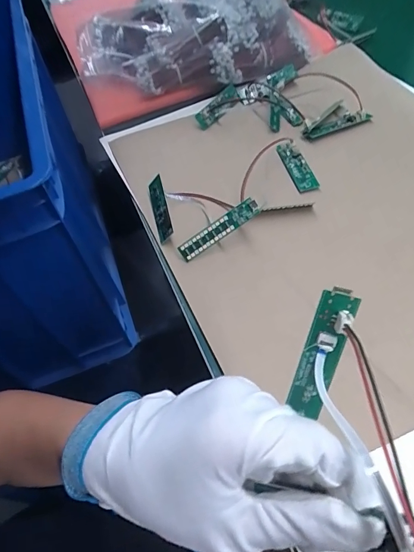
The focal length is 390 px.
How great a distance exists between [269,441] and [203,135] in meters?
0.444

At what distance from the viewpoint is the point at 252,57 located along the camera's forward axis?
1.769ft

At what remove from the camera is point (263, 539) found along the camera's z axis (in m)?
0.151

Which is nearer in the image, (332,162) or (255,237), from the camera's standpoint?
(255,237)

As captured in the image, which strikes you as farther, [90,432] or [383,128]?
[383,128]

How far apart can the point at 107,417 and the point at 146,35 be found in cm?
51.3

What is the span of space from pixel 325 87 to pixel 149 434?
463 millimetres

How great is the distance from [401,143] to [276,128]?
144 millimetres

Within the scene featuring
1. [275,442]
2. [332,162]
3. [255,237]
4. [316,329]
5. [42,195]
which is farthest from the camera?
[332,162]

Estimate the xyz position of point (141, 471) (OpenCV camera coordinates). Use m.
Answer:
(-0.027, 0.081, 0.162)

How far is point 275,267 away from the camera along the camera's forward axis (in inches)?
14.21

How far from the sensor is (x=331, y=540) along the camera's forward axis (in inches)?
5.58

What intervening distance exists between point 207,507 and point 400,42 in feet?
4.436

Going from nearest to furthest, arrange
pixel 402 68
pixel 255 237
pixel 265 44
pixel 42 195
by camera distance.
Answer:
pixel 42 195 < pixel 255 237 < pixel 265 44 < pixel 402 68

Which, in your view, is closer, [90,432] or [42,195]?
[90,432]

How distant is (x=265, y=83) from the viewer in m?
0.527

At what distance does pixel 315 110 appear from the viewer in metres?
0.495

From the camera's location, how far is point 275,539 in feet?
0.494

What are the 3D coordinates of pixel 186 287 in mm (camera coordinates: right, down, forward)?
(-20, 11, 377)

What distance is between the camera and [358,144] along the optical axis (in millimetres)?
448

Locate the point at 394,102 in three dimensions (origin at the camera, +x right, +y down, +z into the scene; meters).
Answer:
(0.223, -0.207, 0.465)

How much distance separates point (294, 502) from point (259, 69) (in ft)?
1.798

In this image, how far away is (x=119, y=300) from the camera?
55.2 centimetres
